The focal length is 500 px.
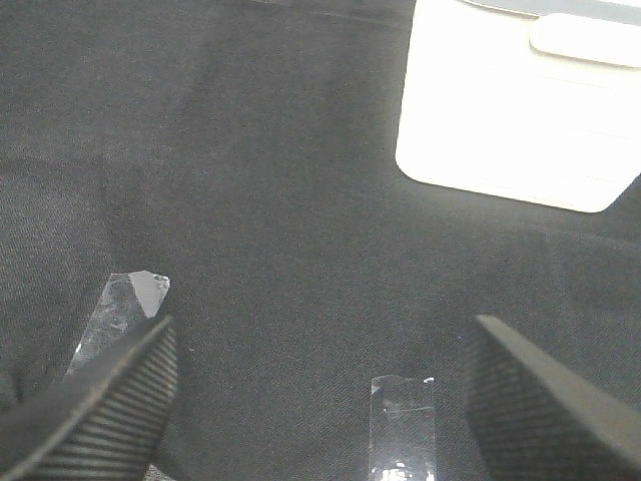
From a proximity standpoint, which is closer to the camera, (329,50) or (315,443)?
(315,443)

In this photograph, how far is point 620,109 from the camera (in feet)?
1.198

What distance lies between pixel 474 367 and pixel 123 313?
1.068ft

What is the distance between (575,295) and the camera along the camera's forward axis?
16.25 inches

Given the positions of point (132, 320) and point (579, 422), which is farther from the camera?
point (132, 320)

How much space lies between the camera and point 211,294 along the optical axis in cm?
39.6

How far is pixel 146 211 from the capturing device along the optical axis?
1.448 ft

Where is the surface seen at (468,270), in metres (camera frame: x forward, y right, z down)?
(0.422, 0.124, 0.039)

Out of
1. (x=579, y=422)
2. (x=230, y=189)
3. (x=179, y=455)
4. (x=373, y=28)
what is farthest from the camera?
(x=373, y=28)

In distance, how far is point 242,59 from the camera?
585 mm

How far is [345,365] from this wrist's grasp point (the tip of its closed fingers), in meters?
0.257

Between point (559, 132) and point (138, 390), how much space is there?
39.0 centimetres

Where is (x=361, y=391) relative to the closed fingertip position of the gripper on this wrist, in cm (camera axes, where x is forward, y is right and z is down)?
(23.5, 2.8, 8.8)

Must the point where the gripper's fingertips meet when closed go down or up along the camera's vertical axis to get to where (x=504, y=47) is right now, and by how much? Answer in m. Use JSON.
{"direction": "up", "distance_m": 0.154}

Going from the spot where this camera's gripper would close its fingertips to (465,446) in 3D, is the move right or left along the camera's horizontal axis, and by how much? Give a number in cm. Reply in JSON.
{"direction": "right", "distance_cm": 9.6}

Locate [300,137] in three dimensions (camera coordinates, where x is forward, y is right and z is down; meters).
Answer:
(0.511, -0.020, -0.087)

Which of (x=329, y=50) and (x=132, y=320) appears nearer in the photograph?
(x=132, y=320)

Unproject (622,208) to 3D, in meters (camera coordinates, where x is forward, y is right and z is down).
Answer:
(0.472, 0.282, -0.013)

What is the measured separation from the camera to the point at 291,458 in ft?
1.072

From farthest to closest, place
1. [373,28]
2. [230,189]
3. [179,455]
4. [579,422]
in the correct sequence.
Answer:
[373,28] → [230,189] → [179,455] → [579,422]

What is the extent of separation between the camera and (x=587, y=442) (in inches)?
2.88

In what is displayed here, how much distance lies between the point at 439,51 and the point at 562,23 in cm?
8.0

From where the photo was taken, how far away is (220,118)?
0.522 meters

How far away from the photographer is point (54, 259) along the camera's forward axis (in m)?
0.407

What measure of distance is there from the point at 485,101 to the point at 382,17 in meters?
0.323

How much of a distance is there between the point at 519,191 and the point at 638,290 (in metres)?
0.124

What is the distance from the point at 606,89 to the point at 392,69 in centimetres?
27.8
